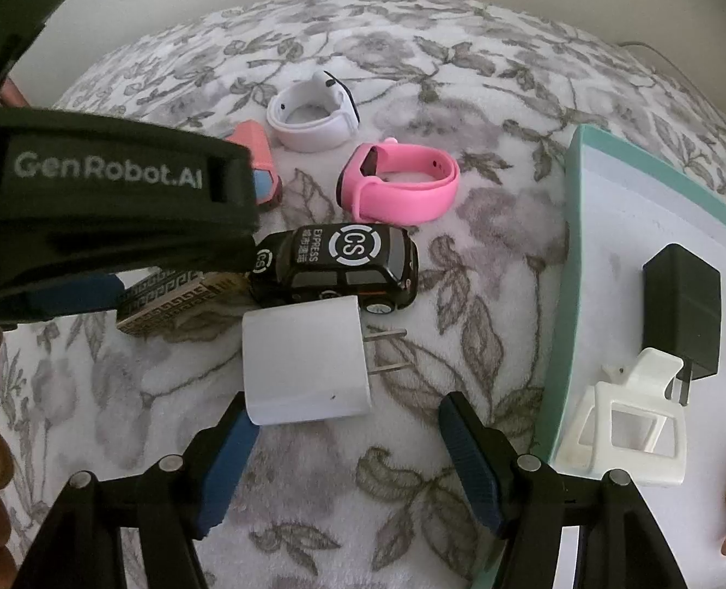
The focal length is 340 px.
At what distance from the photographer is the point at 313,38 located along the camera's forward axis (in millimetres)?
245

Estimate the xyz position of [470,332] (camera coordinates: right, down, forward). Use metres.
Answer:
(0.043, 0.015, 0.129)

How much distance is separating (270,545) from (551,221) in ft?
0.631

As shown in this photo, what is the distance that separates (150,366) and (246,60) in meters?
0.278

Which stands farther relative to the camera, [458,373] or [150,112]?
[150,112]

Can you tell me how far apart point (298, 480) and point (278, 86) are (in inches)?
9.92

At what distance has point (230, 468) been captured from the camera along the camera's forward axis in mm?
77

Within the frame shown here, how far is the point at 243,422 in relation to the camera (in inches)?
3.70

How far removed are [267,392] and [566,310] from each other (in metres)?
0.112

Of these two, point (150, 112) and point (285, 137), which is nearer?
point (285, 137)

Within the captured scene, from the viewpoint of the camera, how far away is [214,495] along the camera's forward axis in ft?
0.210

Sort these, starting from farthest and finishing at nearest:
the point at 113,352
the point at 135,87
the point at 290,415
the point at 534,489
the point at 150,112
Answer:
the point at 135,87 > the point at 150,112 > the point at 113,352 > the point at 290,415 > the point at 534,489

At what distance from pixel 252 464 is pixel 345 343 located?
6.6cm

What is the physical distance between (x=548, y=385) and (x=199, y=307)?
0.155m

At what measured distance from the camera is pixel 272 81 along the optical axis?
0.712 ft

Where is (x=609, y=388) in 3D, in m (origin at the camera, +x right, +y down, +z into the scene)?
(0.085, 0.031, 0.089)

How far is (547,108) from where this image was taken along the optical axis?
176 millimetres

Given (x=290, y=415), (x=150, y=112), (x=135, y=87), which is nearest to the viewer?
(x=290, y=415)

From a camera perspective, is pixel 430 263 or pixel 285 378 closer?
pixel 285 378

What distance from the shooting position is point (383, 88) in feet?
0.638

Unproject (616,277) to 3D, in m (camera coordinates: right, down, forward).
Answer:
(0.121, -0.009, 0.127)

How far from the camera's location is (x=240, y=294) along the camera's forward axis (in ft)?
0.479

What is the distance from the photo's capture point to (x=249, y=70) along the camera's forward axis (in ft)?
0.759
